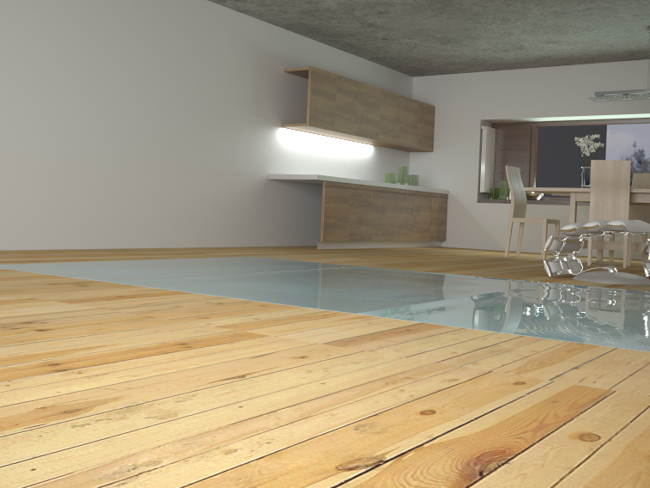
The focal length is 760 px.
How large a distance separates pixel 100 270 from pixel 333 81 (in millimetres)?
4930

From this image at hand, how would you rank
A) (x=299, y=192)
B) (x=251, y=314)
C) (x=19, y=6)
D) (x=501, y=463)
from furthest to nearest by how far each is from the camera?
(x=299, y=192) → (x=19, y=6) → (x=251, y=314) → (x=501, y=463)

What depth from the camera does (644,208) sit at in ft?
28.3

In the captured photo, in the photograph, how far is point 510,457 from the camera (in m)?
1.23

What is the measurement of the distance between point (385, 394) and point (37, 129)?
201 inches

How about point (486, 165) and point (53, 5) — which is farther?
point (486, 165)

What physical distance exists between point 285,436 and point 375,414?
232mm

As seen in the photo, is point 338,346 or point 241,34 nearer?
point 338,346

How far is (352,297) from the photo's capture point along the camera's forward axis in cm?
351

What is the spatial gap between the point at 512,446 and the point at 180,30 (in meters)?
6.55

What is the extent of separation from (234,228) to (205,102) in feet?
4.45

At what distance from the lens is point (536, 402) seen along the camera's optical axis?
5.30ft

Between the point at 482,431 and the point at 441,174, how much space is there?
9623 millimetres

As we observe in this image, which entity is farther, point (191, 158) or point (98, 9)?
point (191, 158)

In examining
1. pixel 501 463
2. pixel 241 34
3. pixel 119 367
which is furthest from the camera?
pixel 241 34

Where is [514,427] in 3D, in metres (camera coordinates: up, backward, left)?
(-0.34, -1.41, -0.35)

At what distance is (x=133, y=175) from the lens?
680 cm

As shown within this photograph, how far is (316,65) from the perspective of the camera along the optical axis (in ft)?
29.6

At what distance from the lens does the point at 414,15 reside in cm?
769

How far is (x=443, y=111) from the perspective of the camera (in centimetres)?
1078

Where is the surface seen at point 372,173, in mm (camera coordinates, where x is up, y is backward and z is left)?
(946, -10242, -637)

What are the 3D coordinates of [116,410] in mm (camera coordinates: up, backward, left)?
(-304, -1407, 382)

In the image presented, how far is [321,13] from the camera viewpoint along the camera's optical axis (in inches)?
305
